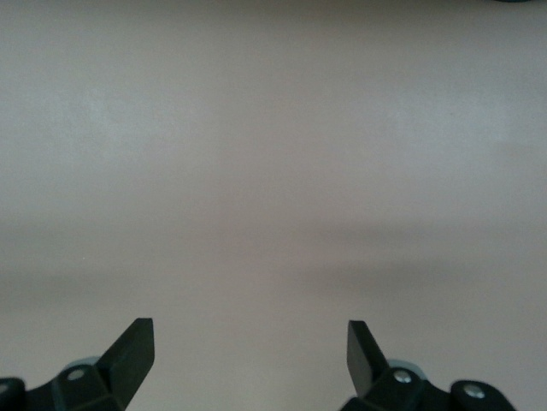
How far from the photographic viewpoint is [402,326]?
0.595m

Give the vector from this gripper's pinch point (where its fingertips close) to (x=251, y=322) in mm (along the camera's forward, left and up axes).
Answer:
(413, 31, -142)

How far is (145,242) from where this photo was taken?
0.546 meters

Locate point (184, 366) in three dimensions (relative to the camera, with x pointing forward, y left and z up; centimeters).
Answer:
(57.9, 16.1, -28.2)

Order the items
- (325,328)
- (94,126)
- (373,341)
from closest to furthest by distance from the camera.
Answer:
(373,341) < (94,126) < (325,328)

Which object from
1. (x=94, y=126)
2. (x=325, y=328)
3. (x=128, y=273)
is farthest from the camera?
(x=325, y=328)

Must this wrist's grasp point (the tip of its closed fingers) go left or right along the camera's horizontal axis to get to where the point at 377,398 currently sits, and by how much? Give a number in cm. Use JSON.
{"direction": "right", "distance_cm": 4.0}

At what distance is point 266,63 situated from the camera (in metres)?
0.519

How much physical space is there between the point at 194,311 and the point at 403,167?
432 millimetres

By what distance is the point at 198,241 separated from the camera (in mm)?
551

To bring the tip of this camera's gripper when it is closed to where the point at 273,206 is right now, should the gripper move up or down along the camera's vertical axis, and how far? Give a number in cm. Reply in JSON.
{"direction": "up", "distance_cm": 6.0}

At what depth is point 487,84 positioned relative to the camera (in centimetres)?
54.5

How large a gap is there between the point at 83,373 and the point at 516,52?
27.69 inches

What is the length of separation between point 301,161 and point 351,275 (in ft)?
0.708

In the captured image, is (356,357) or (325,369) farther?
(325,369)

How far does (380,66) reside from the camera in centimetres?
53.0

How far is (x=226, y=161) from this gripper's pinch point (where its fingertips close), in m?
0.402

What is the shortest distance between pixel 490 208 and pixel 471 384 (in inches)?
22.64

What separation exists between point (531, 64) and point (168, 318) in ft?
2.437

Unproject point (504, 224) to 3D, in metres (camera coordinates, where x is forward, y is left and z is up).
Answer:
(0.580, -0.406, -0.032)

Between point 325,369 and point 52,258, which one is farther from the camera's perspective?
point 325,369

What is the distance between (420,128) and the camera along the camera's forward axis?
54.9 centimetres

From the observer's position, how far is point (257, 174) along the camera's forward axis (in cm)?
54.2

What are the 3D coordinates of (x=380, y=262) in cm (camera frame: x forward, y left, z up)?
(57.6, -18.3, -9.7)

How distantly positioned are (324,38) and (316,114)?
4.65 inches

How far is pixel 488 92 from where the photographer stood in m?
0.547

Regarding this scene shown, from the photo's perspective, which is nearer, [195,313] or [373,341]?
[373,341]
